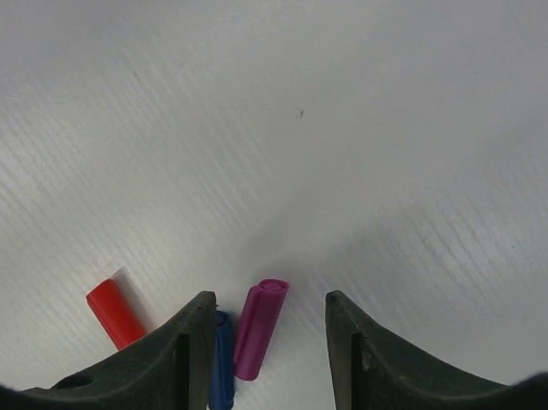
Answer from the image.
Q: What distance is the blue cap at (x=221, y=399) from the camera at?
A: 0.174m
Q: If you want to line up with the blue cap at (x=221, y=399), is it a left or a right move?
A: Left
Q: How far forward is the red cap at (x=107, y=301), measured from the fingertips along where the gripper points?
A: 0.008m
Q: How far does the purple cap at (x=264, y=298) sit from the gripper fingertips?
A: 0.014m
Q: In this picture, the red cap at (x=107, y=301) is left of the gripper or right?
A: Left
